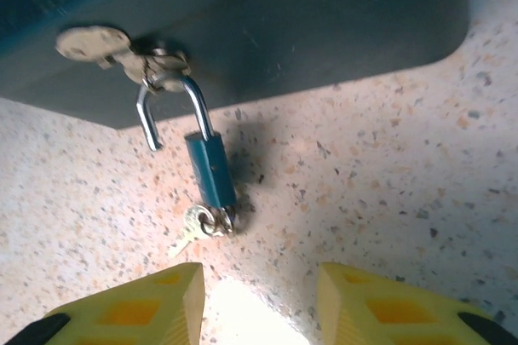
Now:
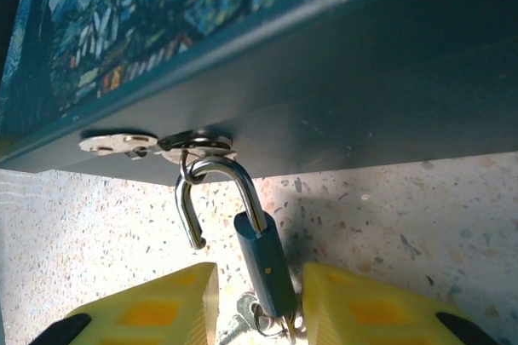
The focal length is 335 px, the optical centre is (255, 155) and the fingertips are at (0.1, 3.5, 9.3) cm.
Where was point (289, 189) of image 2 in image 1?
[230, 118]
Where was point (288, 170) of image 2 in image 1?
[229, 98]
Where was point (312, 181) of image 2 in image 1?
[249, 110]
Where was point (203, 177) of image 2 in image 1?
[161, 90]
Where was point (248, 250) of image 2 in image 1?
[198, 153]
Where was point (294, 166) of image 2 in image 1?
[234, 92]
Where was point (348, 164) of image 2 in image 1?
[277, 90]
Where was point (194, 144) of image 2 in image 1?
[155, 55]
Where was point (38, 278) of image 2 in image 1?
out of view
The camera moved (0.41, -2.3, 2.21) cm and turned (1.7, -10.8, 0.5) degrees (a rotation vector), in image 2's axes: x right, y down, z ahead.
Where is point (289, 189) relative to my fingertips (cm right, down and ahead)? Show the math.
Match in image 1: (230, 118)
Lens distortion: small
Corrected for the turn = (230, 118) rotated by (-1.7, 10.8, -0.5) degrees = (293, 128)
Parallax in y = 128 - 189 = -61 px
Pixels from centre = 128 - 155 = -27 px
Depth = (focal length · move down - pixels from centre · move ahead) / parallax = (335 · (-2.3) - (-27) · 2.21) / (-61) = (-770.5 - (-59.67)) / (-61) = -710.83 / (-61) = 11.7 cm
Right of the camera = (x - centre x) · depth / focal length = (289 - 255) · 11.7 / 335 = 1.2 cm
Down from the camera = (y - centre y) · depth / focal length = (189 - 155) · 11.7 / 335 = 1.2 cm
From the fingertips = (right, down, depth) - fingertips = (1.2, 1.2, 11.7) - (0.1, 3.5, 9.3) = (1.1, -2.3, 2.4) cm
Would closing now pinch that exact spot? no
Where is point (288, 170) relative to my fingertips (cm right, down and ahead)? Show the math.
Match in image 1: (229, 98)
Lens distortion: small
Corrected for the turn = (229, 98) rotated by (-1.7, 10.8, -0.5) degrees = (292, 108)
Parallax in y = 108 - 170 = -62 px
Pixels from centre = 108 - 155 = -47 px
Depth = (focal length · move down - pixels from centre · move ahead) / parallax = (335 · (-2.3) - (-47) · 2.21) / (-62) = (-770.5 - (-103.87)) / (-62) = -666.63 / (-62) = 10.8 cm
Right of the camera = (x - centre x) · depth / focal length = (288 - 255) · 10.8 / 335 = 1.1 cm
Down from the camera = (y - centre y) · depth / focal length = (170 - 155) · 10.8 / 335 = 0.5 cm
From the fingertips = (right, down, depth) - fingertips = (1.1, 0.5, 10.8) - (0.1, 3.5, 9.3) = (1.0, -3.0, 1.5) cm
Would closing now pinch that exact spot? no
